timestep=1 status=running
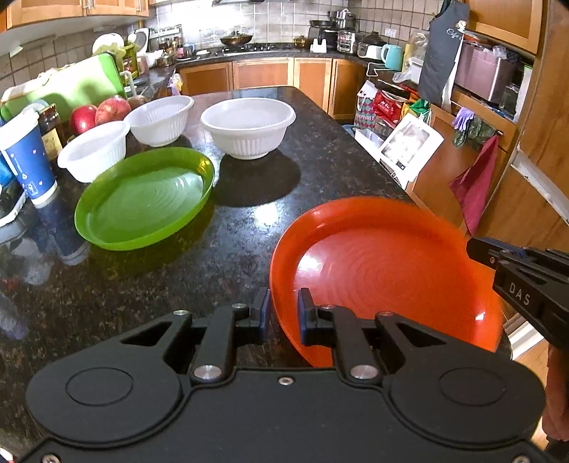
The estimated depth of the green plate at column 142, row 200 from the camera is 30.2 cm.
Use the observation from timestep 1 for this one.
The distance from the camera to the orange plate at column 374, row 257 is 22.1 cm.
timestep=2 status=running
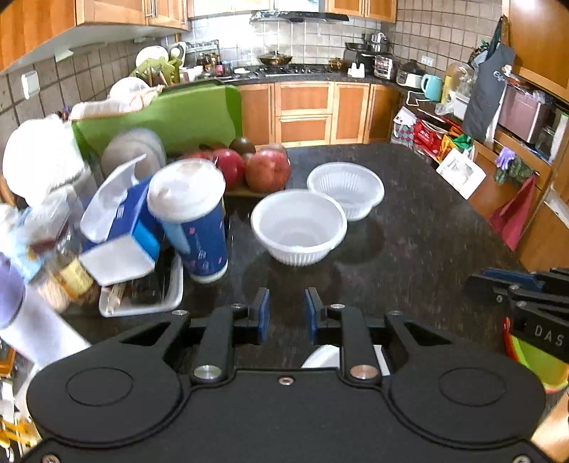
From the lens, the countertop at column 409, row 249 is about 41.1 cm away.
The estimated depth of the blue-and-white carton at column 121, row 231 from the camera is 27.3 cm.
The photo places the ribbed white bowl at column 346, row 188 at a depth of 49.4 cm.
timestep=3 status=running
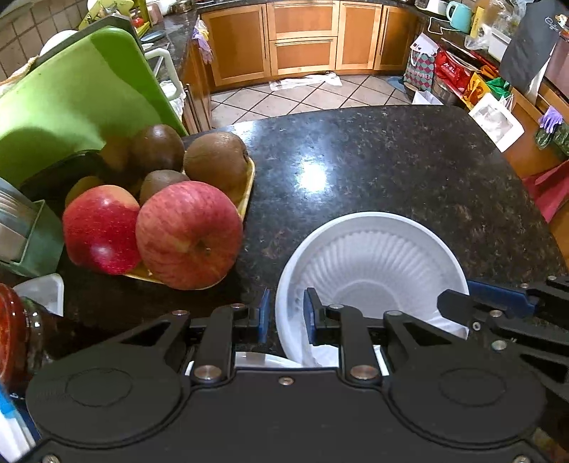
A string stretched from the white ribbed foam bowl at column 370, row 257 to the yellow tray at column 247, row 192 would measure 13.3 cm.
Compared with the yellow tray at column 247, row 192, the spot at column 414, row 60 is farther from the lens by 153.0 cm.
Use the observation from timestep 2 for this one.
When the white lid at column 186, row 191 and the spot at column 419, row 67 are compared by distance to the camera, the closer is the white lid at column 186, row 191.
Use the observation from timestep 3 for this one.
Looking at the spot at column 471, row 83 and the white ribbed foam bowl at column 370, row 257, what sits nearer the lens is the white ribbed foam bowl at column 370, row 257.
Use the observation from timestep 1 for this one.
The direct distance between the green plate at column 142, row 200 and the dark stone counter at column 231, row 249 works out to 15.3 cm.
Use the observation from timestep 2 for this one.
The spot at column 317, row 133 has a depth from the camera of 274.9 cm.
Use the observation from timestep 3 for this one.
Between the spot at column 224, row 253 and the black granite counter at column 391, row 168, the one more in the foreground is the spot at column 224, row 253.
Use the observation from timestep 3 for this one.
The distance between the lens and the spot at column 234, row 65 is 196.2 cm.
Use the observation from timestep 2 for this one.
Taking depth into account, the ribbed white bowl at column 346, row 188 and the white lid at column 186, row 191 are 32.2 cm apart.
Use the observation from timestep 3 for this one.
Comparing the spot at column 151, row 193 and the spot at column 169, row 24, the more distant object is the spot at column 169, row 24.
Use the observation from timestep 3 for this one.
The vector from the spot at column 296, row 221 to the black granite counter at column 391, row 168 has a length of 13.6 cm.
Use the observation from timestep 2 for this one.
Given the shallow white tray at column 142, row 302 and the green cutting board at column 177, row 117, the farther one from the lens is the green cutting board.
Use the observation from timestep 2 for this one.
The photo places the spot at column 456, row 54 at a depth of 158.4 cm.
